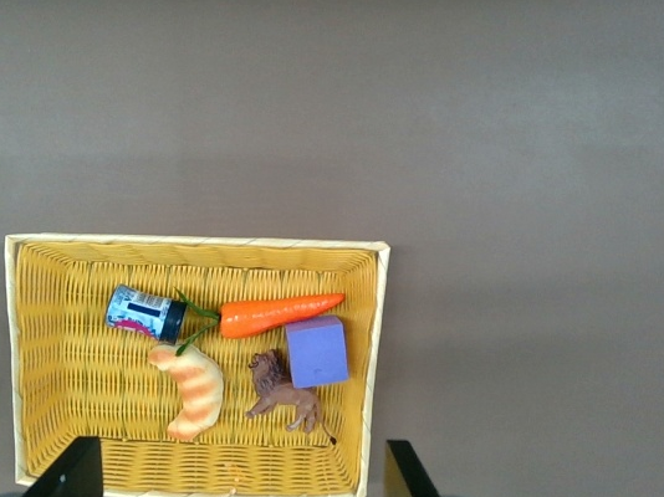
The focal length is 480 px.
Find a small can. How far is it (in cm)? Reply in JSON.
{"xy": [143, 312], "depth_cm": 51.1}
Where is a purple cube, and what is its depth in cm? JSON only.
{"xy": [316, 352], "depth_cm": 50.7}
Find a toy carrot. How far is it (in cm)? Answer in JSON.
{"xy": [277, 314], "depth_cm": 53.1}
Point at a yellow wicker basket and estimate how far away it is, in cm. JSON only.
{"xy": [34, 348], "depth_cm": 52.4}
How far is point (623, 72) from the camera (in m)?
0.529
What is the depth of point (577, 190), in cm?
54.8
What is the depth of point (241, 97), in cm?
52.7
